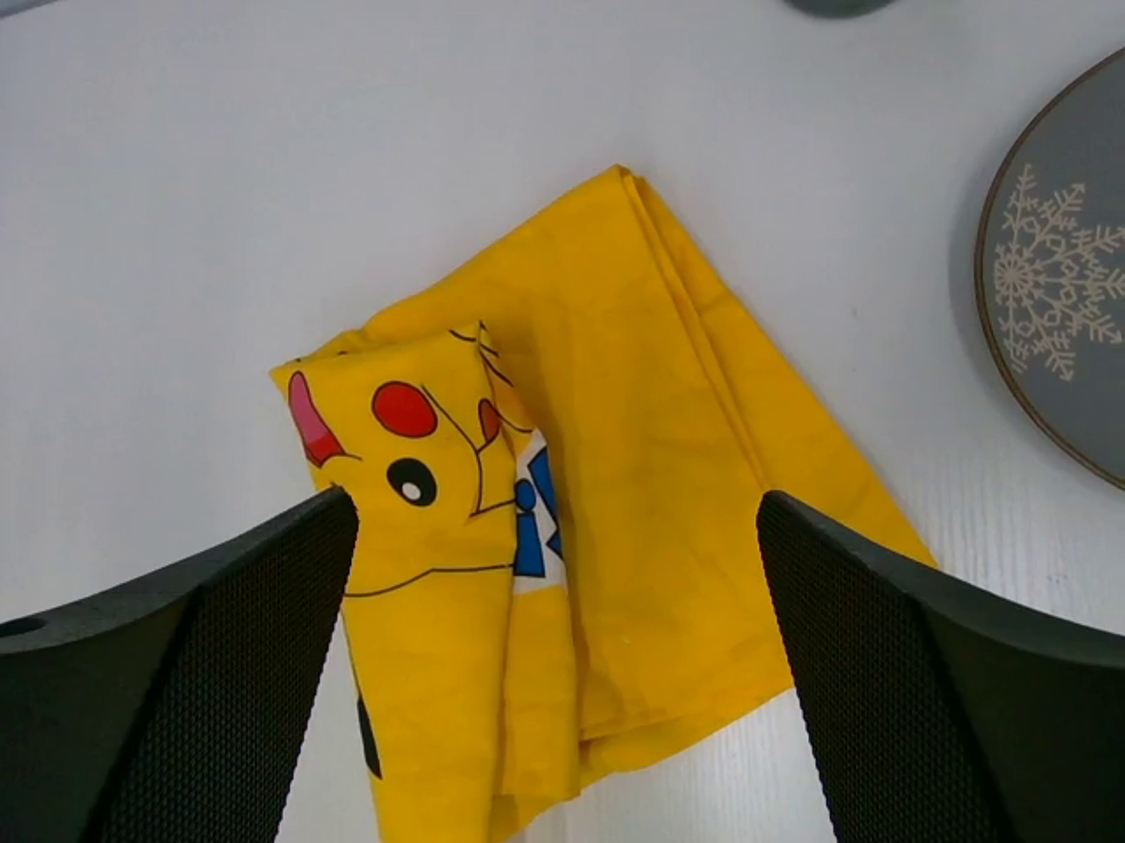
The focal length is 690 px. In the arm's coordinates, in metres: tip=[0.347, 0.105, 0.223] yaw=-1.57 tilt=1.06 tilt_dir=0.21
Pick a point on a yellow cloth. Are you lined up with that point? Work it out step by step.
Yellow cloth: pixel (524, 675)
Spot straight below the gripper: (699, 517)
Offset right in the image ≈ -0.082 m
Offset up in the image ≈ -0.077 m
Image right, in the arm's axes = (cos(yaw), sin(yaw)) = (cos(-1.57), sin(-1.57)) = (0.001, -1.000)
Image up, in the arm's axes = (-sin(yaw), cos(yaw)) = (1.000, 0.001)
Move = offset right × image right + offset up × image up = -0.082 × (0.001, -1.000) + (-0.077) × (1.000, 0.001) = (-0.077, 0.082) m
Target = tip + move = (0.347, 0.105) + (-0.077, 0.082) = (0.270, 0.187) m
Length of the move = √((-0.077)² + 0.082²) = 0.112 m
Lined up (within 0.02 m)? 0.112 ≥ 0.02, so no
